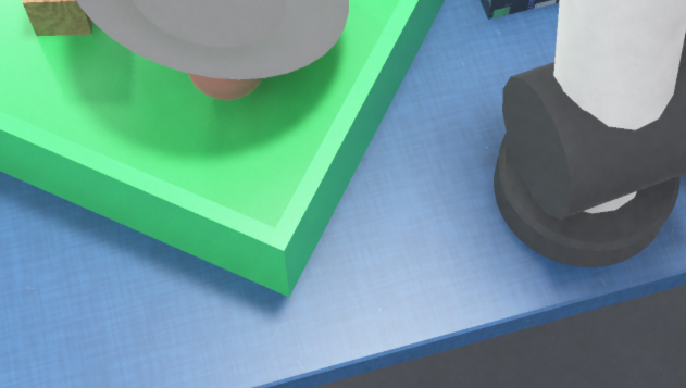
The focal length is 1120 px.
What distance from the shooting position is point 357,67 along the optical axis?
0.811 m

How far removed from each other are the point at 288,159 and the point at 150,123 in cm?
10.2

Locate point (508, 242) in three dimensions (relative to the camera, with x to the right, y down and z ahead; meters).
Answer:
(0.111, 0.033, 0.751)

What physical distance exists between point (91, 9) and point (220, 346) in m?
0.230

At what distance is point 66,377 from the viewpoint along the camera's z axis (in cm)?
70.9

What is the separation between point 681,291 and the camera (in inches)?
66.20

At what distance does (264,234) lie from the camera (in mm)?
671

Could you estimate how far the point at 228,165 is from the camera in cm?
77.5

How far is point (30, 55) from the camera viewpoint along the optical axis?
2.677 ft

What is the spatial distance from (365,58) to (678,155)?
25.1 centimetres

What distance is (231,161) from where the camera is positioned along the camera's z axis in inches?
30.56

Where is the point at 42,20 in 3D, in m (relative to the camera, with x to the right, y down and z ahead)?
(-0.216, -0.125, 0.807)

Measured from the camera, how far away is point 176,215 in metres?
0.697

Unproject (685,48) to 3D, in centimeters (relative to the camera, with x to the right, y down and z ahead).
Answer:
(20.3, -8.6, 65.9)

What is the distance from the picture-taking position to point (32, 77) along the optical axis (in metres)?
0.808
